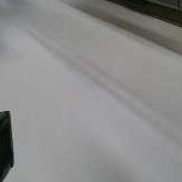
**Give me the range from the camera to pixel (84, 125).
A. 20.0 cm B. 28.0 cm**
A. 20.0 cm

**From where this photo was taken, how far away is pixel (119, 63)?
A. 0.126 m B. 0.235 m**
B. 0.235 m

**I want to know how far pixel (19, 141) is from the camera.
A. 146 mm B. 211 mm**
B. 211 mm

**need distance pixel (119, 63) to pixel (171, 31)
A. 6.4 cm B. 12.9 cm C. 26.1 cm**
A. 6.4 cm

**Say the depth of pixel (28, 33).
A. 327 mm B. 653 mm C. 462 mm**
A. 327 mm

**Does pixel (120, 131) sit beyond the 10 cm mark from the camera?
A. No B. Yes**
B. Yes

